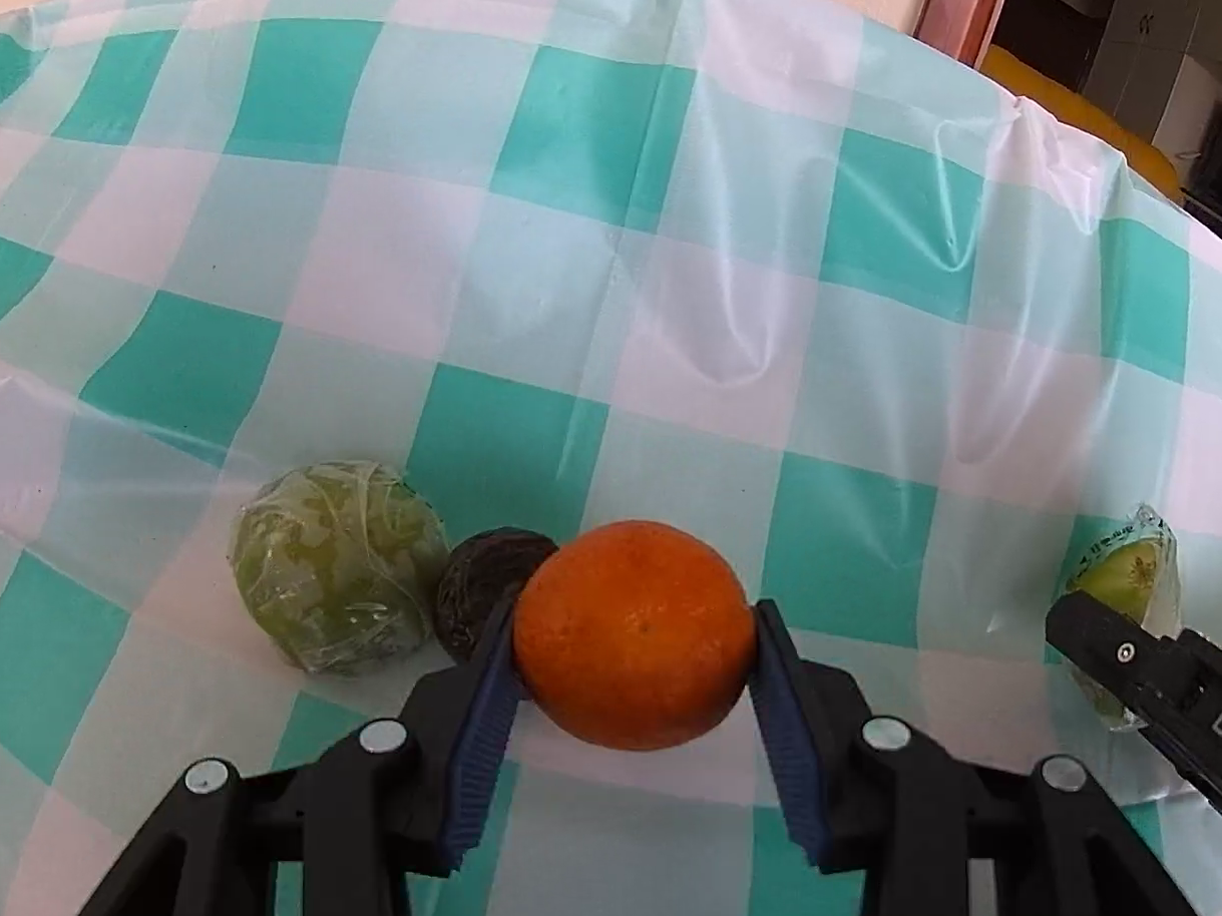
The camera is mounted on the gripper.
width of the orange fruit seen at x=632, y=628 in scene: 4 centimeters
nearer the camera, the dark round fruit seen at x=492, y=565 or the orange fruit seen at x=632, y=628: the orange fruit
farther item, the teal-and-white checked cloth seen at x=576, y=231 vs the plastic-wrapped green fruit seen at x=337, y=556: the teal-and-white checked cloth
